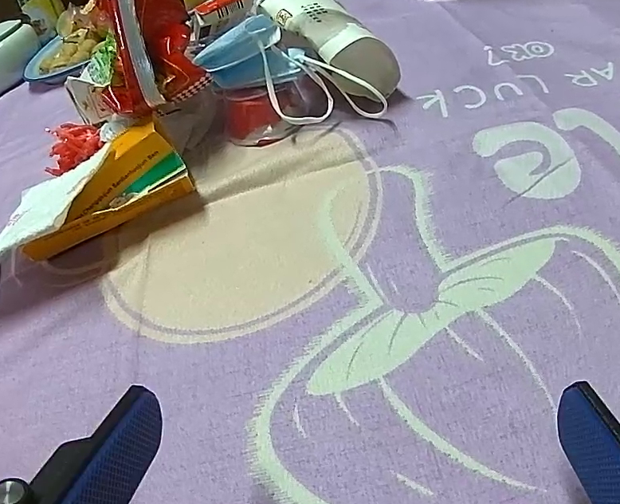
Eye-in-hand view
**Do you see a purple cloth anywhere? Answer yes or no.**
Yes

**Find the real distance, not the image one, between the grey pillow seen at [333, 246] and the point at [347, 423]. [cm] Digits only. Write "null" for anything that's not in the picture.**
null

